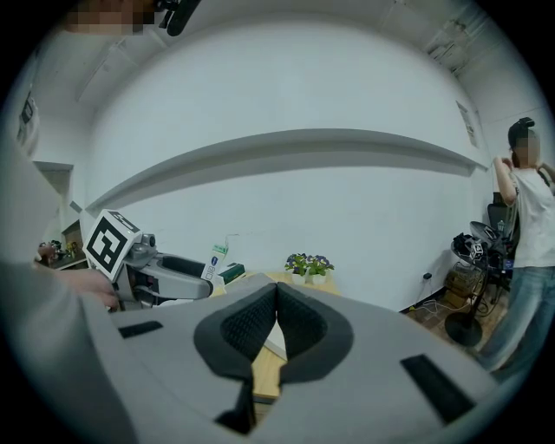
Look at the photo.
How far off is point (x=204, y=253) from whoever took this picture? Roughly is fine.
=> Its depth is about 787 millimetres.
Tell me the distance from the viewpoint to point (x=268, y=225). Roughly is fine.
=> It's 742 millimetres away.
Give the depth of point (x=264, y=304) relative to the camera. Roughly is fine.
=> 87 millimetres, roughly.
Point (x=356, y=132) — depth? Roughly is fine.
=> Point (x=356, y=132) sits about 537 millimetres away.
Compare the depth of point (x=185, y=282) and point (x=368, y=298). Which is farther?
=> Point (x=368, y=298) is more distant.
